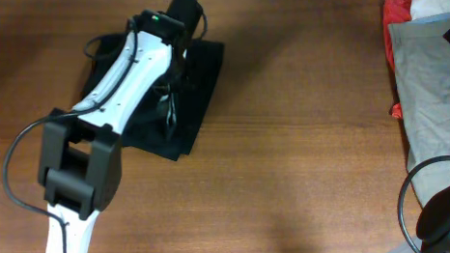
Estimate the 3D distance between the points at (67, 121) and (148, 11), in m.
0.23
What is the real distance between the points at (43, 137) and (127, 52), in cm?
16.4
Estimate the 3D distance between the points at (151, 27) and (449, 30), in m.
0.50
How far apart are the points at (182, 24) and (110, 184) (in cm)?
25.5
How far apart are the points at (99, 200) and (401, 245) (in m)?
0.41
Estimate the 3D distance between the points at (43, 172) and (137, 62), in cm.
18.7
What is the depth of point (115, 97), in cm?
55.6
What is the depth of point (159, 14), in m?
0.66
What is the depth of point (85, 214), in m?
0.56
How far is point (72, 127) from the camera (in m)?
0.55
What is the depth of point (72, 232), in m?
0.58
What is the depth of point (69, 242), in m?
0.60
